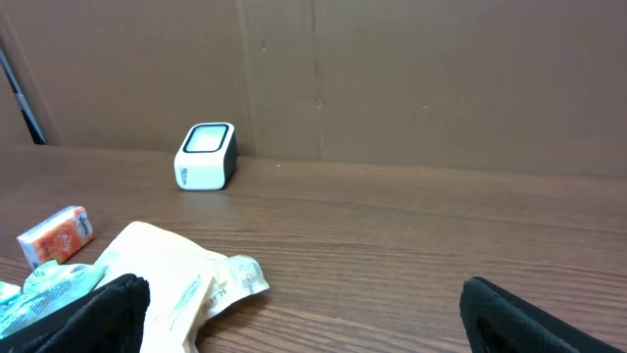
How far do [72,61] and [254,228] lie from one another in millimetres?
687

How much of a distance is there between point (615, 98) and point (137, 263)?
700 millimetres

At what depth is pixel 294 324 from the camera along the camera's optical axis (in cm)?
30.3

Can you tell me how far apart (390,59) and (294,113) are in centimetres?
20.7

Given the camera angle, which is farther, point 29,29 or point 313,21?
point 29,29

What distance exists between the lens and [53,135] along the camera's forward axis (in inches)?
35.55

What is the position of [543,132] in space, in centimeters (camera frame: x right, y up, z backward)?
(38.7, 7.1, -52.4)

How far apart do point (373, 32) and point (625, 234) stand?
0.448 metres

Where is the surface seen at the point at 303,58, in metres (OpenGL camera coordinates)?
(-0.014, 0.216, -0.586)

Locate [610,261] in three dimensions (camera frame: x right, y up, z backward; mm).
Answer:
(336, -96, -352)

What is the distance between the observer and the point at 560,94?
49.5 centimetres

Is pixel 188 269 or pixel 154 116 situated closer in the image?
pixel 188 269

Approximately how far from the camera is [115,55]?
71.3 cm

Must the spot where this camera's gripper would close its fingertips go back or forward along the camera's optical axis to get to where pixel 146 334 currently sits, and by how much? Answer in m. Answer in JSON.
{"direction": "forward", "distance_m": 0.170}

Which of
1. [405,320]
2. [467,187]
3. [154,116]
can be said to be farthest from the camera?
[154,116]

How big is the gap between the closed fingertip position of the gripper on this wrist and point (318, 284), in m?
0.266

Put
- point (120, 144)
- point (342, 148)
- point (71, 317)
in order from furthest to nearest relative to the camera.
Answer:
point (120, 144) → point (342, 148) → point (71, 317)

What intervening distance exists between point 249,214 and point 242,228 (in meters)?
0.039

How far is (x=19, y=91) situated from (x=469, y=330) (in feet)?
3.894

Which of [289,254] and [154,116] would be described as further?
[154,116]

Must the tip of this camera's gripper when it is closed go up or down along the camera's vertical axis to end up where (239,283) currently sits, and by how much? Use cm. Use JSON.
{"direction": "down", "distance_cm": 6.8}

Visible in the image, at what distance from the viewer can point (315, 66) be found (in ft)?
1.921

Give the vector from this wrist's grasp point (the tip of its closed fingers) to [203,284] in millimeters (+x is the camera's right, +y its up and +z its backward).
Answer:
(-98, -65, -194)

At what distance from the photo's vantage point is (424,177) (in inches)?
22.13

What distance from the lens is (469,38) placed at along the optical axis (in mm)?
499

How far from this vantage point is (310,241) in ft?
1.365

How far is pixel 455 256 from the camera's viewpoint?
0.375 metres
